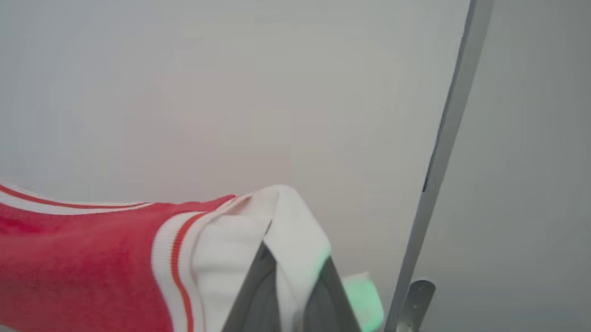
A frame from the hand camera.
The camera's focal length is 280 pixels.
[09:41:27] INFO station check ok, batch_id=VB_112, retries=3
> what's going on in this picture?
a dark two-fingered gripper is holding a piece of red and white cloth in front of a plain grey background, with a slanted grey post on the right.
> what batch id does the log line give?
VB_112
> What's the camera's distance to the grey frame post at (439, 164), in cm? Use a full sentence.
In camera coordinates, the grey frame post at (439, 164) has a depth of 36.3 cm.
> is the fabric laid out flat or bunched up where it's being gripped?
bunched up
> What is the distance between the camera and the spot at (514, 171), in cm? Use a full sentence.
The spot at (514, 171) sits 35.9 cm from the camera.
